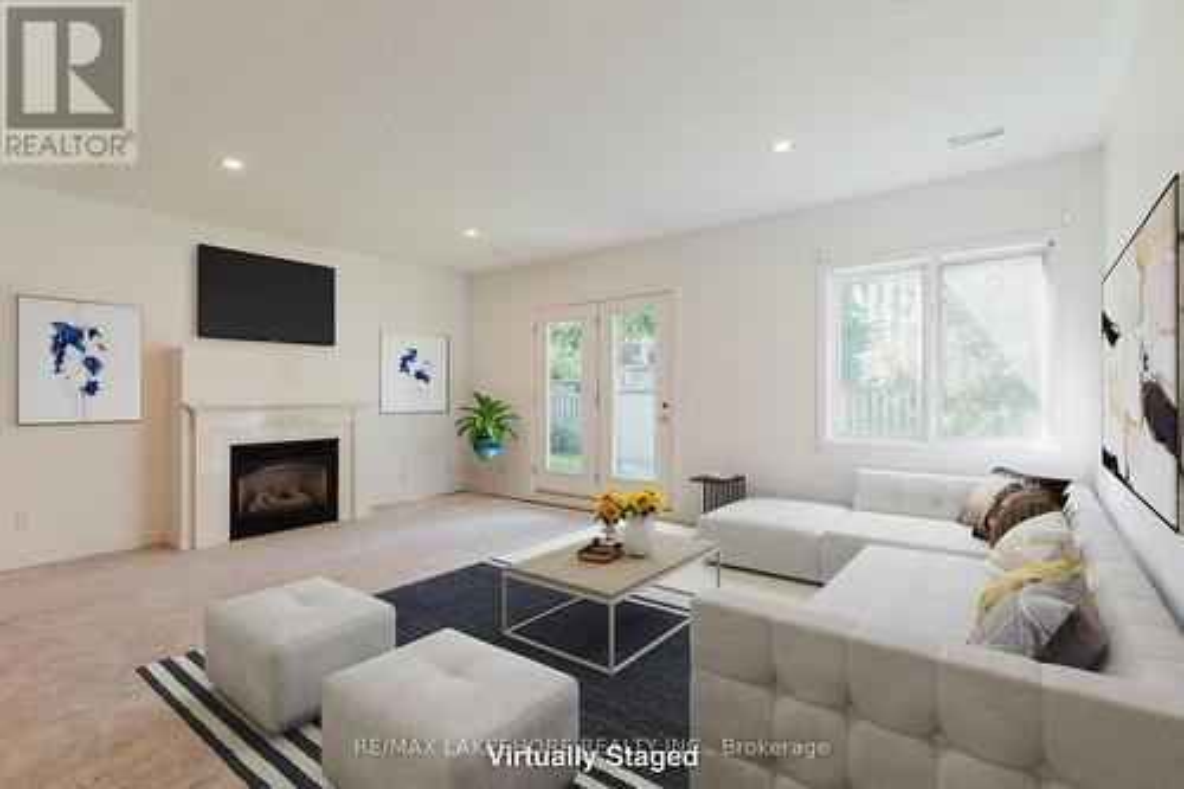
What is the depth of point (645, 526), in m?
3.07
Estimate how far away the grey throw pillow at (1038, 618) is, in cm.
139.0
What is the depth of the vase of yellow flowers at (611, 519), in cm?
307.0
